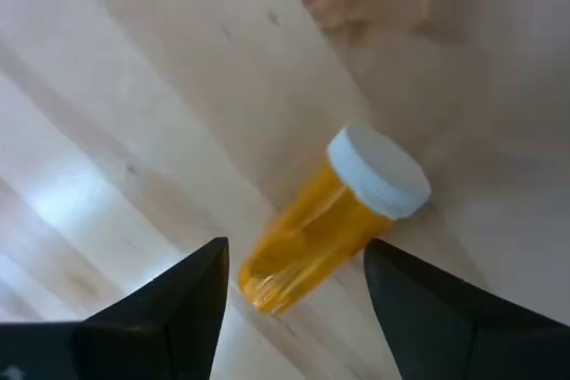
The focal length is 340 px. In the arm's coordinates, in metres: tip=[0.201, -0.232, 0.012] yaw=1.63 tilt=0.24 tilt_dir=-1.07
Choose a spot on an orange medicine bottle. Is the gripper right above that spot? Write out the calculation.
Orange medicine bottle: at (322, 238)
Going straight down, the gripper lands at: (298, 252)
Offset right in the image: about 0.007 m
Offset up in the image: about 0.008 m
Image right, in the arm's axes = (cos(yaw), sin(yaw)) = (cos(1.63), sin(1.63)) = (-0.059, 0.998)
Image up, in the arm's axes = (-sin(yaw), cos(yaw)) = (-0.998, -0.059)
Move = offset right * image right + offset up * image up = 0.007 * (-0.059, 0.998) + 0.008 * (-0.998, -0.059) = (-0.008, 0.007) m
New position = tip + move = (0.201, -0.232) + (-0.008, 0.007) = (0.193, -0.225) m
Distance to move = sqrt((-0.008)^2 + 0.007^2) = 0.011 m
Lined up (within 0.02 m)? 0.011 < 0.02, so yes
